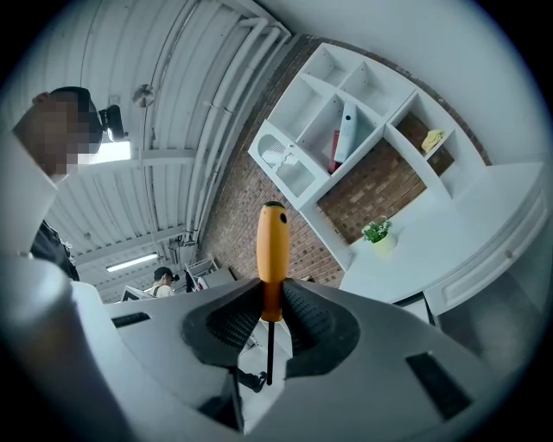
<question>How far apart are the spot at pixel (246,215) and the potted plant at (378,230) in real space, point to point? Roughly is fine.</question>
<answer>Straight line: 146 cm.</answer>
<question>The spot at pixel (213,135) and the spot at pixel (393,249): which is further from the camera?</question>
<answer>The spot at pixel (213,135) is farther.</answer>
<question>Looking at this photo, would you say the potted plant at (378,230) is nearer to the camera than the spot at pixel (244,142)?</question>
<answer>Yes.</answer>
